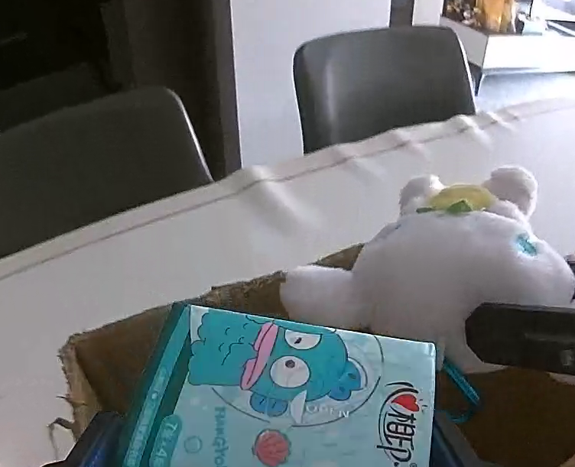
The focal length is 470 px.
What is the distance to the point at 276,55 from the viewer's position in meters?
1.405

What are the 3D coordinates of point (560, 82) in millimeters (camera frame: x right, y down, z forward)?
(1929, -1129, 2827)

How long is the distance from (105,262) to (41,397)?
0.161 meters

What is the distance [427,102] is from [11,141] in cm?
62.1

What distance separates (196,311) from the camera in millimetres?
117

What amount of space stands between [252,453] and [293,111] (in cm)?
155.3

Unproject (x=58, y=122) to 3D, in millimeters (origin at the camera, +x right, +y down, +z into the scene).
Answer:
(-248, -128, 464)

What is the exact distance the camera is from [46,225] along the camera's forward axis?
0.478m

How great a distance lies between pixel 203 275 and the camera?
44.0 cm

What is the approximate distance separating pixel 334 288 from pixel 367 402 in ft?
0.233

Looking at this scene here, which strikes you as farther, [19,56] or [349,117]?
[19,56]

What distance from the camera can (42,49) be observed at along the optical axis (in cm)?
257.7

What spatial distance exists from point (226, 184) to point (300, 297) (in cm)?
38.9

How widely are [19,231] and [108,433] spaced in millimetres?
456

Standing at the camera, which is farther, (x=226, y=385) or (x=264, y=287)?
(x=264, y=287)

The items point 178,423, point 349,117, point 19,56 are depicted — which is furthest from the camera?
point 19,56

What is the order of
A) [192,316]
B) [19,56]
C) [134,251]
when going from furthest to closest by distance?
[19,56], [134,251], [192,316]

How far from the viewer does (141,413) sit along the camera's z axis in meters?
0.096

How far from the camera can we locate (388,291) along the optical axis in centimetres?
15.1

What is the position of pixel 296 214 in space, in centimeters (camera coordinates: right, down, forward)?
(0.9, -2.1, 50.7)

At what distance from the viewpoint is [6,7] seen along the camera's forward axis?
2296mm

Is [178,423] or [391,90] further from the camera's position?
[391,90]

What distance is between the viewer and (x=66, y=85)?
2.535 metres
